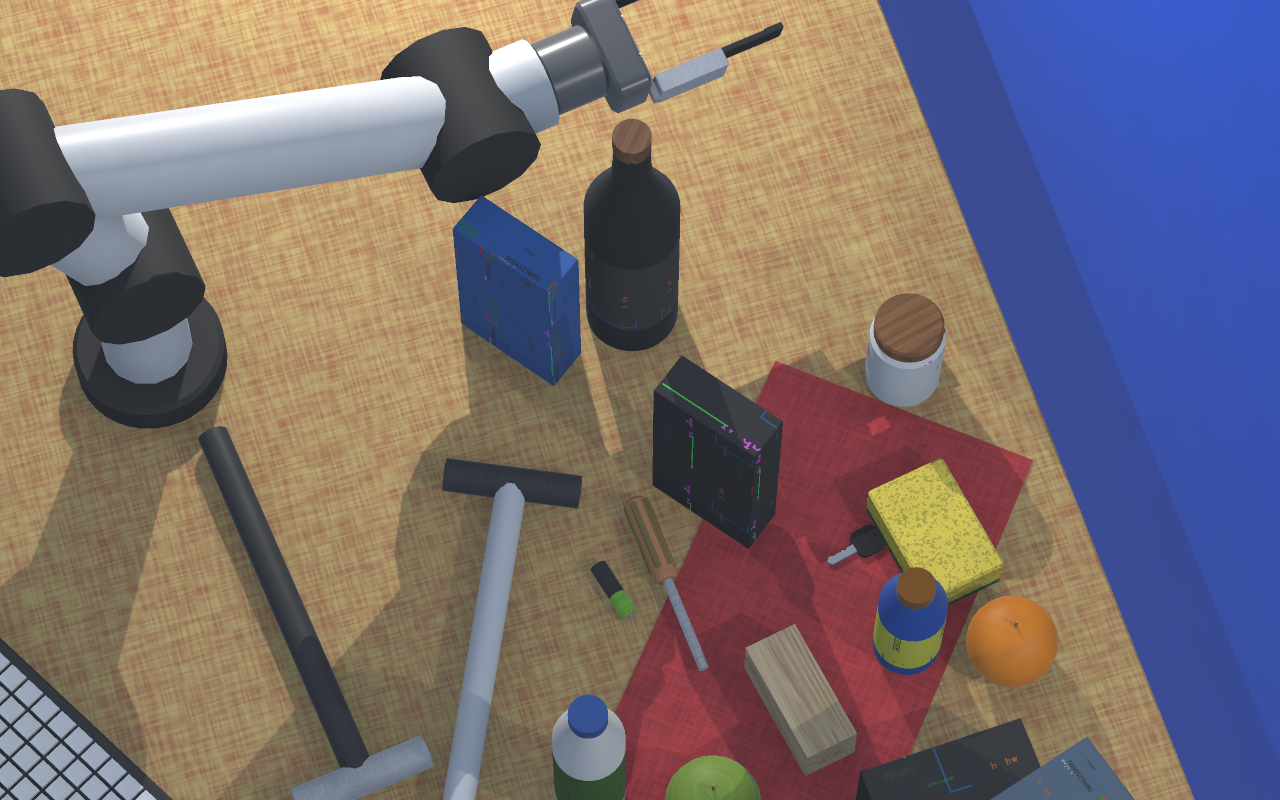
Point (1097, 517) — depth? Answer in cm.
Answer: 382 cm.
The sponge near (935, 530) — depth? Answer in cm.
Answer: 307 cm.
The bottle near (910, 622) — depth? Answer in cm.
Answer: 297 cm.
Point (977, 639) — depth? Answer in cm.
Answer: 301 cm.
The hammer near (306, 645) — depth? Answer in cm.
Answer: 304 cm.
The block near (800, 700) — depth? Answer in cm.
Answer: 300 cm.
